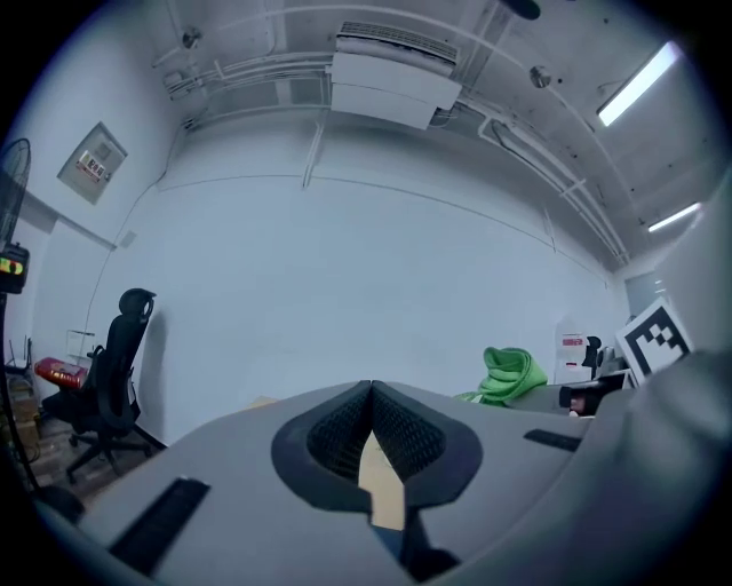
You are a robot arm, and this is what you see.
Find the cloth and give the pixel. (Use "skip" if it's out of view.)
x=510, y=375
